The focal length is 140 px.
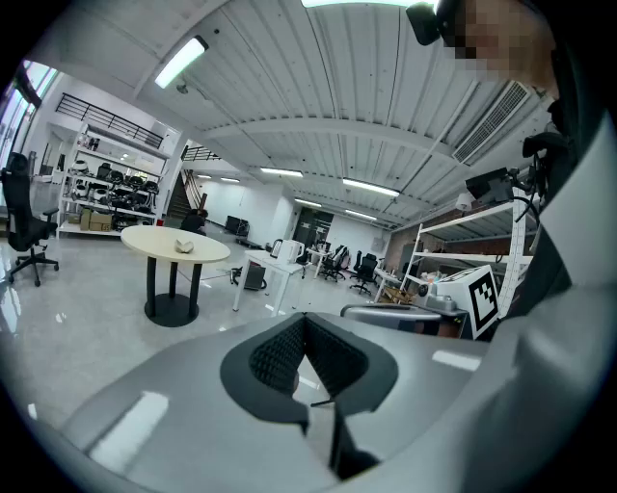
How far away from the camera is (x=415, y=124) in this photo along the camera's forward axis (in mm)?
1273

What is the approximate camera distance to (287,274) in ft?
4.55

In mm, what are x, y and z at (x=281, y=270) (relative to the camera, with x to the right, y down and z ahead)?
(-234, 275, 1411)

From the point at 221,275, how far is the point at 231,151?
3787 millimetres

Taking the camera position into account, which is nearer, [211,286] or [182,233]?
[182,233]

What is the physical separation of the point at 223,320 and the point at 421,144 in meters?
3.30

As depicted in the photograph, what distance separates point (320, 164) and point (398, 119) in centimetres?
225.5

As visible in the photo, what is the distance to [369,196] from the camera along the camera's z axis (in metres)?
4.32

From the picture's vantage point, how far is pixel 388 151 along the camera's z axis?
2043 millimetres

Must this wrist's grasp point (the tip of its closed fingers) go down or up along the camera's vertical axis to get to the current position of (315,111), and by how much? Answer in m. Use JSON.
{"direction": "up", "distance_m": 2.000}

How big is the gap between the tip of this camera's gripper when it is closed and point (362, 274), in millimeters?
4824

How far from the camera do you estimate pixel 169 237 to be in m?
1.06

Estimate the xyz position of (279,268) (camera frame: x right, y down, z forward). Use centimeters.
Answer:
(-25.5, 25.7, 142.0)

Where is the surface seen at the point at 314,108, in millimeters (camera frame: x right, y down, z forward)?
(148, -1955, 1656)

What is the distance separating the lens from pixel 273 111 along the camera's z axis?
188.8 cm

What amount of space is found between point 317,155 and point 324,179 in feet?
3.49

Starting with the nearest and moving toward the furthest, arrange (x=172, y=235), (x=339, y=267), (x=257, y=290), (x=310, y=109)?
(x=172, y=235) → (x=310, y=109) → (x=257, y=290) → (x=339, y=267)

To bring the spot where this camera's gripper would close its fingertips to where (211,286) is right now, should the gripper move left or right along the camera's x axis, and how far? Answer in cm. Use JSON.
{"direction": "left", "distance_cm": 141.7}

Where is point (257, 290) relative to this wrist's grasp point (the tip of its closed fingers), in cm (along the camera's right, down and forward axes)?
(-81.4, 77.5, 226.1)

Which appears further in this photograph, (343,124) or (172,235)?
(343,124)

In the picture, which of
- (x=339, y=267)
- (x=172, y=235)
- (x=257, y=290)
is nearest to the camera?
(x=172, y=235)

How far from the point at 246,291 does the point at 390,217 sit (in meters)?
5.53

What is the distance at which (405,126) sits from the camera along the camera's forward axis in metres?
1.38

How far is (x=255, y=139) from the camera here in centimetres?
290.9

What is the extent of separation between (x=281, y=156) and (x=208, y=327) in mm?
3989

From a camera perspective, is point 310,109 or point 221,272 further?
point 221,272

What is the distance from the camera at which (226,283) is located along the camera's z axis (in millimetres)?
2199
